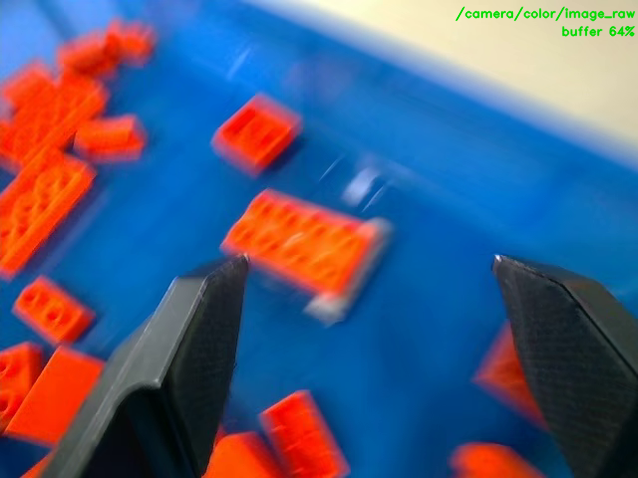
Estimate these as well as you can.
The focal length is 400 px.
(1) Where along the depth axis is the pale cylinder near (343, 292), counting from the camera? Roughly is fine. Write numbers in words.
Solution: Sixteen centimetres
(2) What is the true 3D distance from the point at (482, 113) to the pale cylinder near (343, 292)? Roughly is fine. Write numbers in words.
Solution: Eight centimetres
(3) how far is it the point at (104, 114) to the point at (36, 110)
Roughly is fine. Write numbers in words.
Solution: Four centimetres
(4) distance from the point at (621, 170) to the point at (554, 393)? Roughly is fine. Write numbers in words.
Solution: Eight centimetres
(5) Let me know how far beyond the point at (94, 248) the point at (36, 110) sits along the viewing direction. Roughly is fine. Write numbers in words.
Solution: Four centimetres
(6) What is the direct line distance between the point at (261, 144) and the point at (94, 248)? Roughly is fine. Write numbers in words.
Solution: Ten centimetres
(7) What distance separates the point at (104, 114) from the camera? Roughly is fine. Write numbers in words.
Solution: Twenty-two centimetres
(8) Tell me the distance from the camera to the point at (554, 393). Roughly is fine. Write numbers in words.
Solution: Seven centimetres
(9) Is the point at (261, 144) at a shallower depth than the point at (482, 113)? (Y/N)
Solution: N
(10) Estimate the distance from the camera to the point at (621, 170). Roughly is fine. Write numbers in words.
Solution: Twelve centimetres
